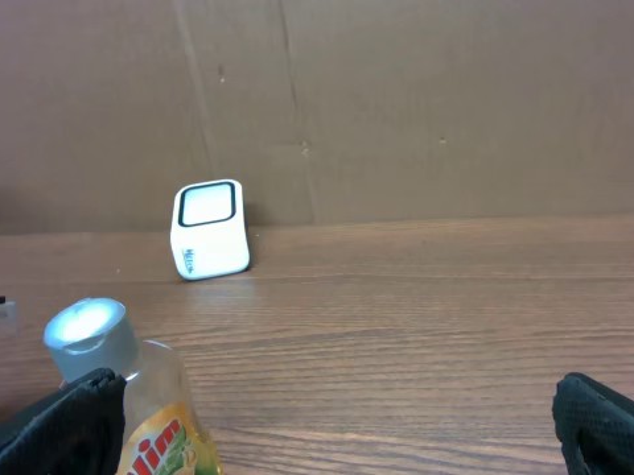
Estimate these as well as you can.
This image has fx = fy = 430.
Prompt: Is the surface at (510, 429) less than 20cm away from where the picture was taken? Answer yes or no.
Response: No.

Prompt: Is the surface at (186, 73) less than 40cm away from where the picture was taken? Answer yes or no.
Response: No.

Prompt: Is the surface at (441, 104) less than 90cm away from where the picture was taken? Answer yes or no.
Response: Yes.

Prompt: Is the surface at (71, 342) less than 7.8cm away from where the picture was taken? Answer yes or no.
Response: No.

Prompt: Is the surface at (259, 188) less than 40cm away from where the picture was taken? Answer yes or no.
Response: No.

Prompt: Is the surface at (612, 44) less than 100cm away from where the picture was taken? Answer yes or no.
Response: Yes.

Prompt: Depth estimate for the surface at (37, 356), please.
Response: About 45.0cm.

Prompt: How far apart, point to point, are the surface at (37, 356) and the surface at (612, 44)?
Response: About 71.6cm.

